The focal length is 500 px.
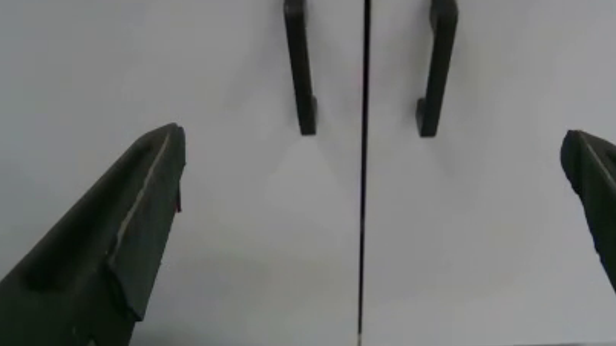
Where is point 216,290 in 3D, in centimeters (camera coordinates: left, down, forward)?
(9.8, 12.7, 55.9)

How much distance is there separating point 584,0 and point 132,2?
10.02 inches

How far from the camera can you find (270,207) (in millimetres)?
435

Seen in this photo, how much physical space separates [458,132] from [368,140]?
0.212 feet

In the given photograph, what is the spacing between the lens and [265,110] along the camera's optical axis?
34.6 centimetres

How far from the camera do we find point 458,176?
1.273 feet

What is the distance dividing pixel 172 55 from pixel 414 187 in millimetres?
208

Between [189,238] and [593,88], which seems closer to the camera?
[593,88]

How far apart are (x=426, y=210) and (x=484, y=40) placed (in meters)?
0.173

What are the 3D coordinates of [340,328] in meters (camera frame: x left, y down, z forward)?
(-0.041, 0.188, 0.615)

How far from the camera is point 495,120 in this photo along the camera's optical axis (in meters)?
0.340

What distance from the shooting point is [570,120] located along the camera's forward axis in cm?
33.7

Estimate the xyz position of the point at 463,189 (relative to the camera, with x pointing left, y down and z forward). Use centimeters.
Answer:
(-12.6, 1.3, 40.0)

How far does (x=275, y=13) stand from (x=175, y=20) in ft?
0.192

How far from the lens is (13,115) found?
14.06 inches

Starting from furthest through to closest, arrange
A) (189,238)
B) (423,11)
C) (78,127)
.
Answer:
(189,238) > (78,127) > (423,11)

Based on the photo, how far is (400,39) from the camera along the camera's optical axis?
294 millimetres

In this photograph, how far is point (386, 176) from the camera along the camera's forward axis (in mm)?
392

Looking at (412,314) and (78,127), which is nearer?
(78,127)

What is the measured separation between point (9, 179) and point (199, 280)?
0.683 feet

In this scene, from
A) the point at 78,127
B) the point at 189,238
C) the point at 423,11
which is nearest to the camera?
the point at 423,11

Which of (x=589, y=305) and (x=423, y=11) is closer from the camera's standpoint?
(x=423, y=11)

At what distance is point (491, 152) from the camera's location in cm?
36.6
